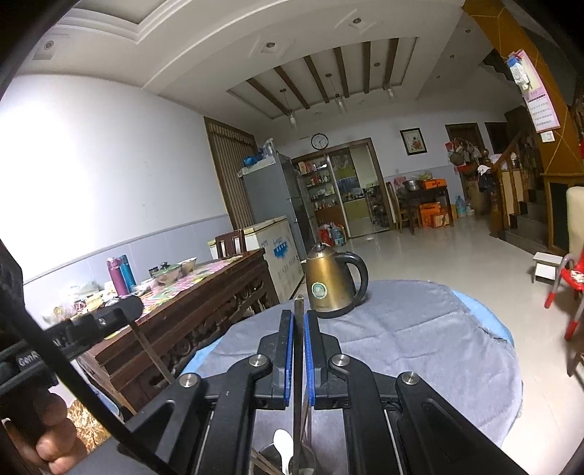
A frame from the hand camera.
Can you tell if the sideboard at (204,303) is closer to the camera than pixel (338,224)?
Yes.
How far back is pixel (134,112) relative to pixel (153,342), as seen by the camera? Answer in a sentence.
The range offset of pixel (134,112) beyond pixel (153,342) is 86 centimetres.
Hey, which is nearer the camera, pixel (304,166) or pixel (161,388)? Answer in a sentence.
Of the two, pixel (304,166) and pixel (161,388), the one nearest the camera is pixel (161,388).
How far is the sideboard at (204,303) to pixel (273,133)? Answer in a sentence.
distance from the sideboard at (204,303) to pixel (273,133) is roughly 448 centimetres
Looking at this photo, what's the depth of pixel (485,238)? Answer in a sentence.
From where the picture was taken, pixel (485,238) is about 232 centimetres away.
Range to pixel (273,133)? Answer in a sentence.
The distance from the camera to pixel (273,133) is 424 centimetres.
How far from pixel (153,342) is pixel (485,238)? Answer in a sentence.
The straight-line distance between pixel (485,238) and pixel (153,342) is 362 centimetres.
